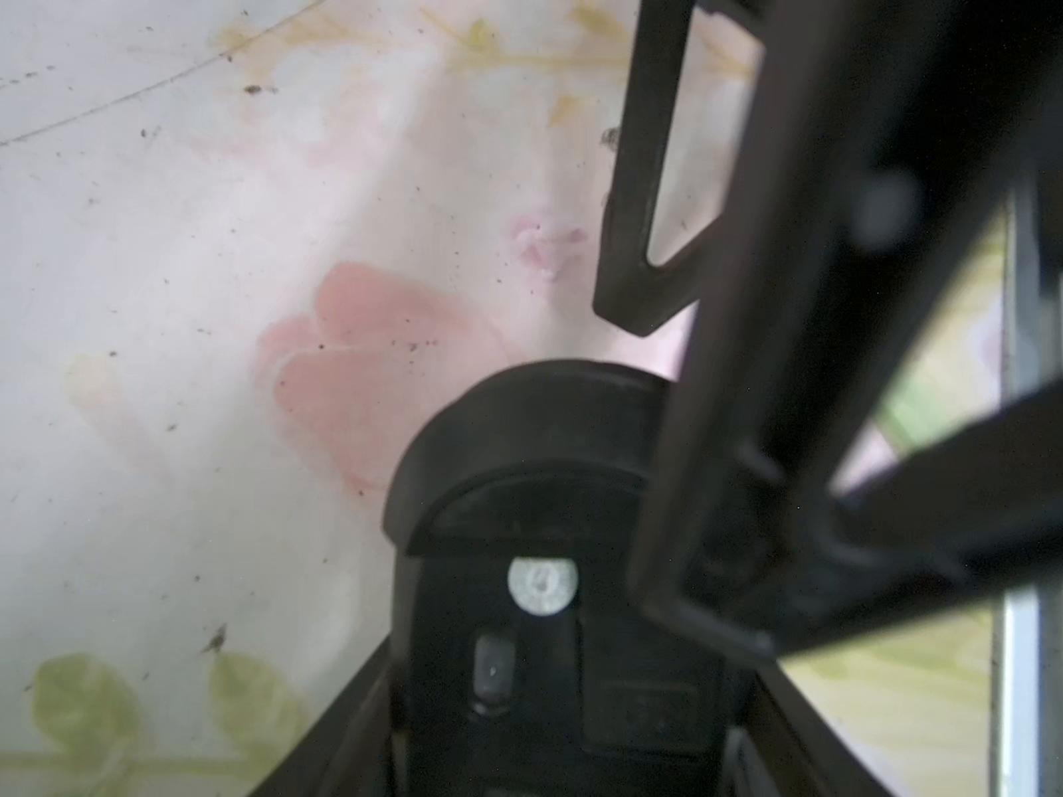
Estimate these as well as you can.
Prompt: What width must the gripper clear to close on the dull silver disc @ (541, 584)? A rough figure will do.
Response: Approximately 10 mm

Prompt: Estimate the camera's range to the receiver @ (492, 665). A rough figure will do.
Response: Approximately 66 mm

